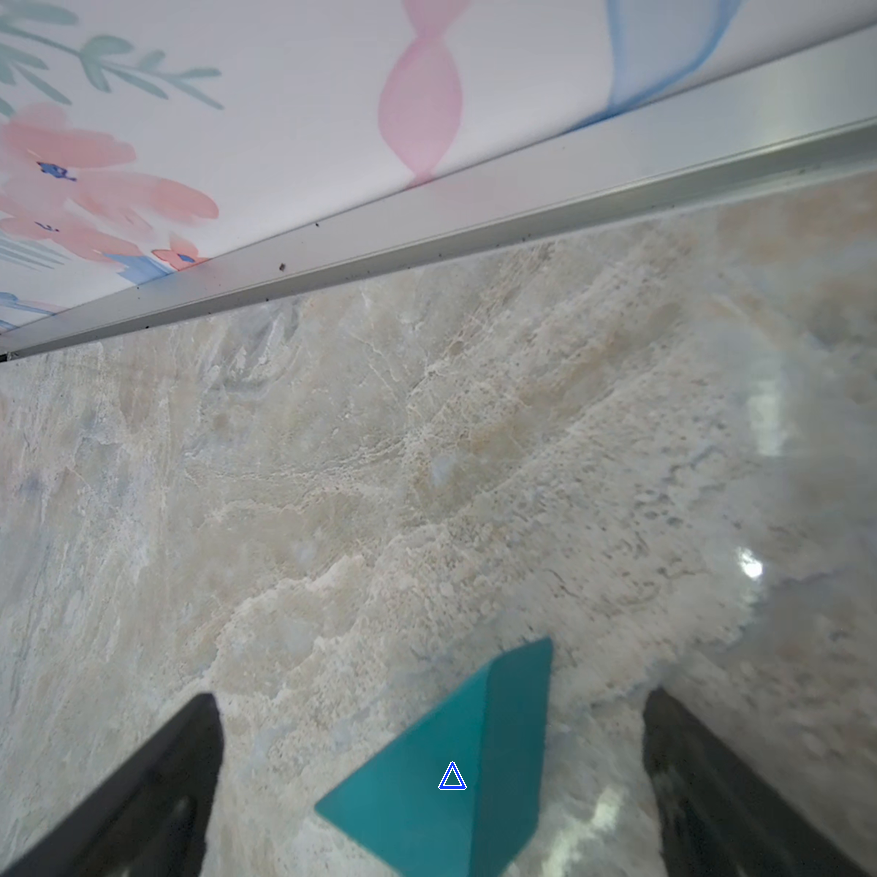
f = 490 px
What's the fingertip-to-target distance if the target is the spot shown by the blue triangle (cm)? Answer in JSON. {"result_cm": 0.9}
